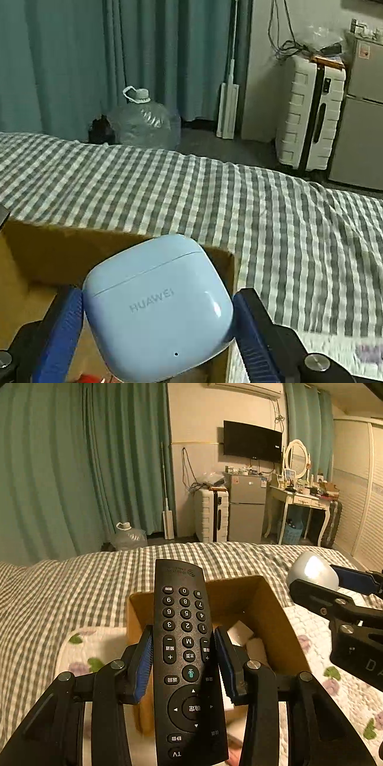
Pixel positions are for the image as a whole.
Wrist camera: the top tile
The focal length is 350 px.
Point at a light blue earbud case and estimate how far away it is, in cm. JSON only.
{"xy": [159, 309], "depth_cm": 10.9}
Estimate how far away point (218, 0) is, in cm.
180.8
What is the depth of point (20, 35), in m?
1.320
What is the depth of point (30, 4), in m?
1.319
